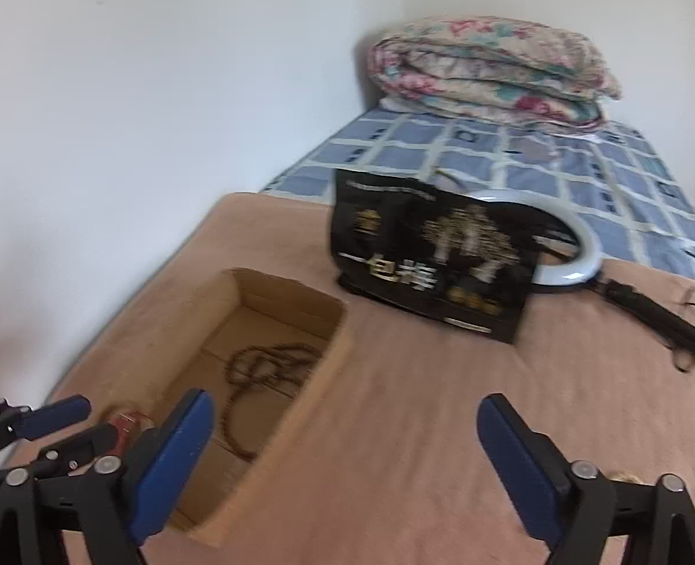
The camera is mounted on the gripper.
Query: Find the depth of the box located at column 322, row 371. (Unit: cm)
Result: Around 30.7 cm.
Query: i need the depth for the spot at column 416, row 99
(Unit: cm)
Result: Around 95.8 cm.
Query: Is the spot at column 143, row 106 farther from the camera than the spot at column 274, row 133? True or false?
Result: False.
